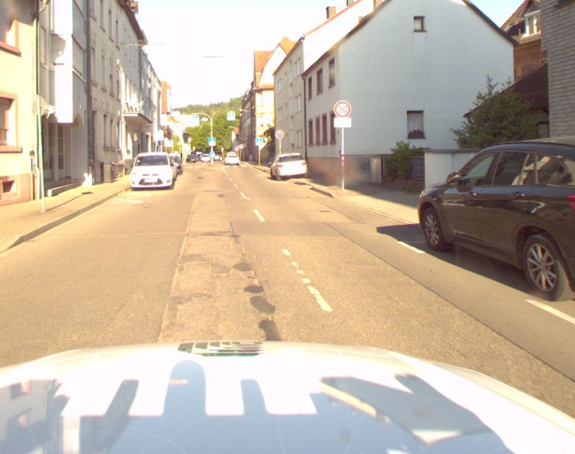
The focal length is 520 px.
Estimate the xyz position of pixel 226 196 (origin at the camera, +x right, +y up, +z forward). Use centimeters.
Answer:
(-213, 102, 1735)

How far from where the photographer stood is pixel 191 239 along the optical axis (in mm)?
8735

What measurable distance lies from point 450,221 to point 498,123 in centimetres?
1205

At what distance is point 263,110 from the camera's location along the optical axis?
243 feet

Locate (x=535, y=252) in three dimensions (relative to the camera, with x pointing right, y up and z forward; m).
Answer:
(2.50, -0.21, 5.95)

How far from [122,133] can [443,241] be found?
92.7 ft

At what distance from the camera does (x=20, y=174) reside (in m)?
14.7

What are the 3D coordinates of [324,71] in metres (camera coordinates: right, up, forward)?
(2.04, 9.09, 30.27)

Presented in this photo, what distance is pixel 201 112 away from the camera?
62510 millimetres

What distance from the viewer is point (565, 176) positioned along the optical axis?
17.9ft

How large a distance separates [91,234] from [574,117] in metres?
9.29

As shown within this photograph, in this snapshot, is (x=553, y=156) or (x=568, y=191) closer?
(x=568, y=191)

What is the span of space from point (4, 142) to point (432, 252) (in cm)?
1234

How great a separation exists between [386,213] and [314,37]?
2665 centimetres

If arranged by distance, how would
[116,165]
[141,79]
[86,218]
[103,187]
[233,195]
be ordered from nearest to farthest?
[86,218]
[233,195]
[103,187]
[116,165]
[141,79]

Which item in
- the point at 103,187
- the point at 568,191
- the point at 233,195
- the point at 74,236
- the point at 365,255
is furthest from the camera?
the point at 103,187

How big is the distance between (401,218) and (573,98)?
4031 millimetres

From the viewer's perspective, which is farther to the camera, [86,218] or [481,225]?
[86,218]

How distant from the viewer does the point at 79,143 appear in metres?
22.5

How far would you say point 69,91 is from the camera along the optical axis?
17705 mm

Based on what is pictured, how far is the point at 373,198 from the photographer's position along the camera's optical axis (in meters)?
16.8

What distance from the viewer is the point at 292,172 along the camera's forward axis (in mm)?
28416

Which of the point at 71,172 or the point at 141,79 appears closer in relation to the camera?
the point at 71,172
